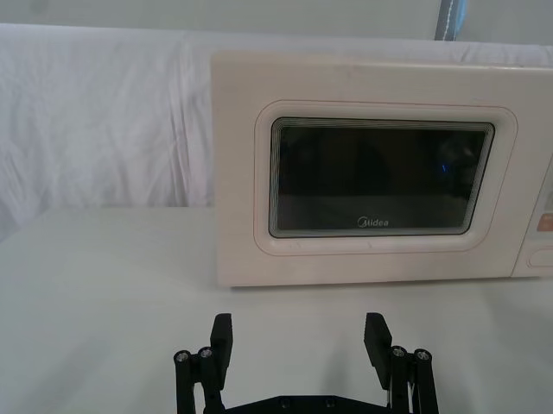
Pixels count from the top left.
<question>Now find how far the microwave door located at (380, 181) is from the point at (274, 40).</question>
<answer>About 40.0 centimeters.</answer>
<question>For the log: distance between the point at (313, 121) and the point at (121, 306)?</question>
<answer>About 28.1 centimeters.</answer>
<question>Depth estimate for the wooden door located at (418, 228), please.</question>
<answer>Can't see any wooden door.</answer>
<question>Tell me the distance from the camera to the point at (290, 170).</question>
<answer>About 33.5 centimeters.</answer>
